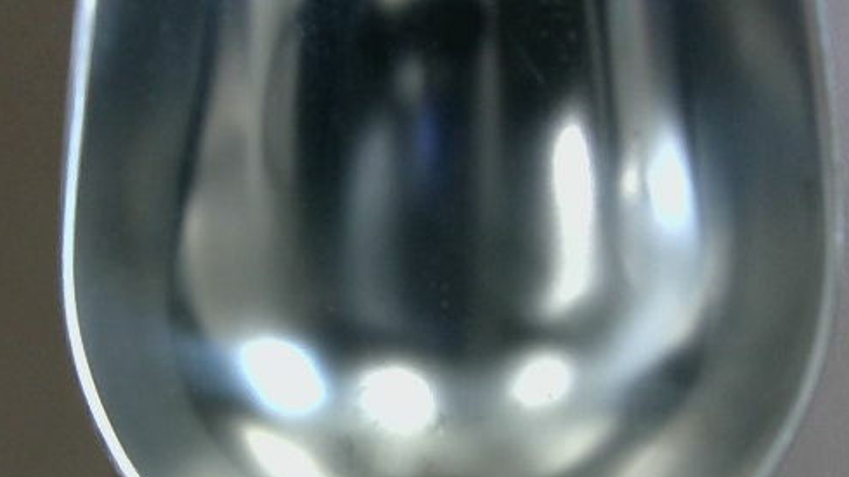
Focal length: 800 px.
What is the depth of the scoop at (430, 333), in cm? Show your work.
Real size ≈ 12.3 cm
Endpoints: (70, 333), (825, 333)
Apparent size = 825 - 70 = 755 px
Depth = focal length × real size / apparent size = 800 × 12.3 / 755 = 13.0 cm
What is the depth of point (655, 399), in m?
0.130
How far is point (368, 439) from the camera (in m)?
0.128
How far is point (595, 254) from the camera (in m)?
0.134
